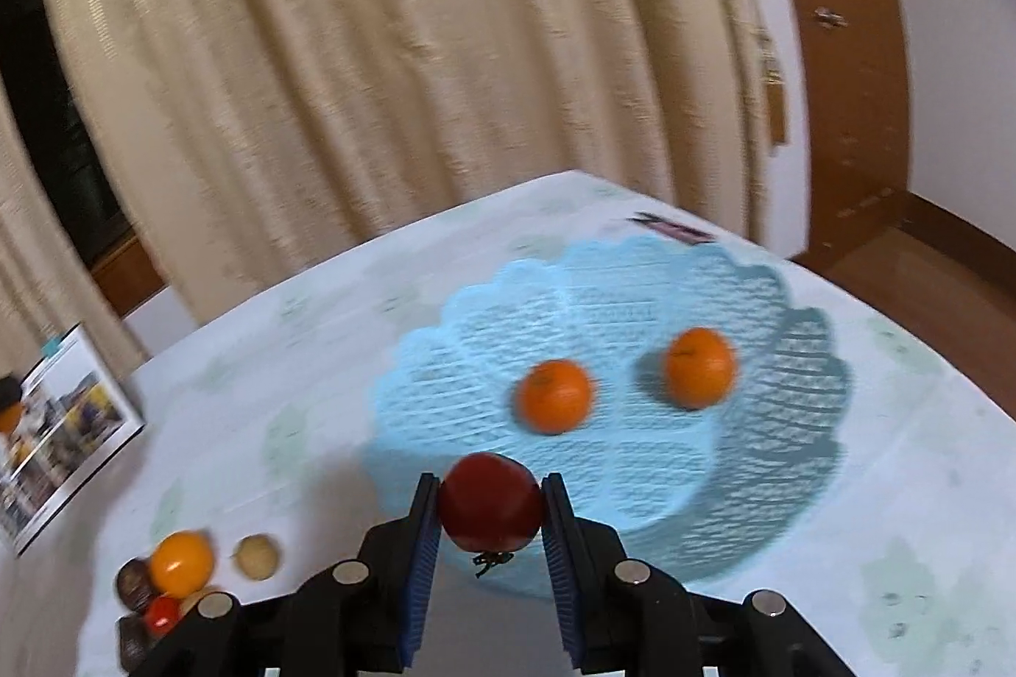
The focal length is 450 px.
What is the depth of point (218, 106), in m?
0.448
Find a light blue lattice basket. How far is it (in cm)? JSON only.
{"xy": [694, 491], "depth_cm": 18.1}
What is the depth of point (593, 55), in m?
0.628
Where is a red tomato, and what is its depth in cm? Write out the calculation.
Position in the image: (489, 498)
Endpoints: (490, 453), (490, 552)
Span in the image = 552 - 453 = 99 px
True span ≈ 2.6 cm
Distance from the camera = focal length * true span / span in the image = 450 * 2.6 / 99 = 11.8 cm
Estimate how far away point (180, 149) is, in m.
0.521
